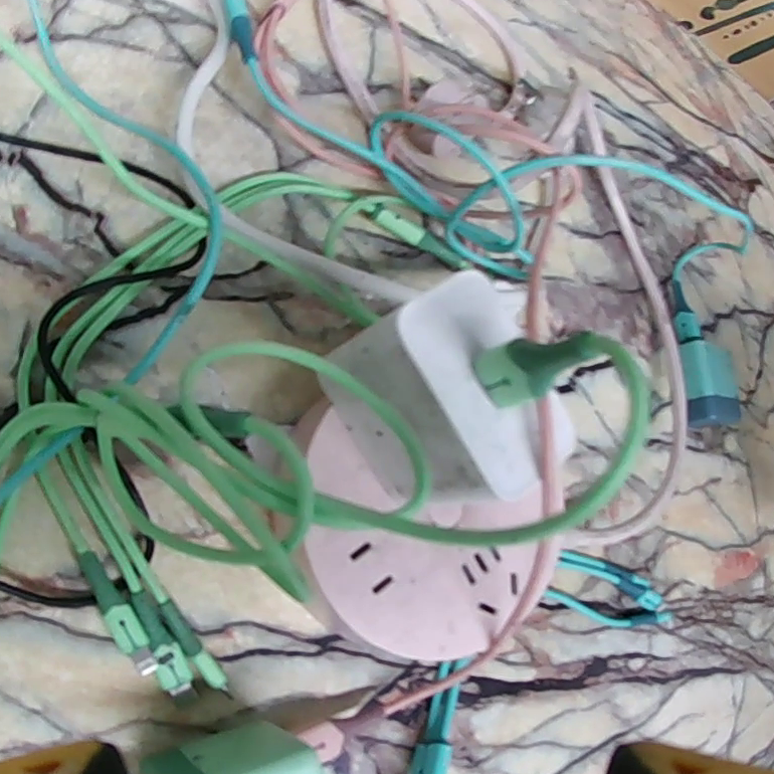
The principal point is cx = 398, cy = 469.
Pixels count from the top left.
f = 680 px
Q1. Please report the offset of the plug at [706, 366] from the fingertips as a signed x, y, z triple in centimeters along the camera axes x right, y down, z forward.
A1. 18.8, -9.2, 23.9

